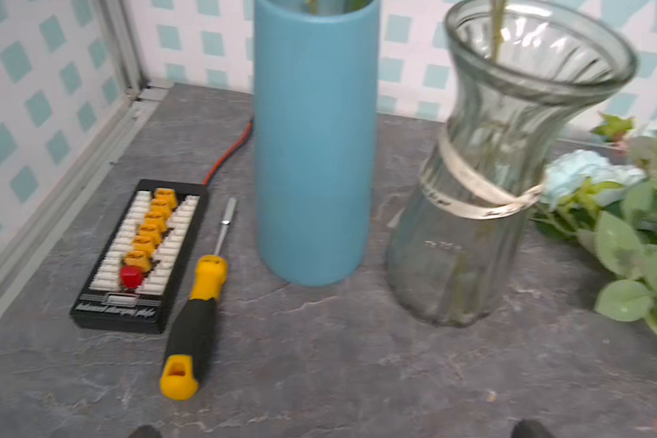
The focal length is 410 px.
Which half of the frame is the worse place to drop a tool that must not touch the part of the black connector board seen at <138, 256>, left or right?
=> left
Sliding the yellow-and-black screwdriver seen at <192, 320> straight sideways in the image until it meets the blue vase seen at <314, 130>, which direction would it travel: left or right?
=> right
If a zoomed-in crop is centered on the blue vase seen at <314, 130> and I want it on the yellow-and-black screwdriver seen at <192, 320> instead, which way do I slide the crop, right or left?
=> left
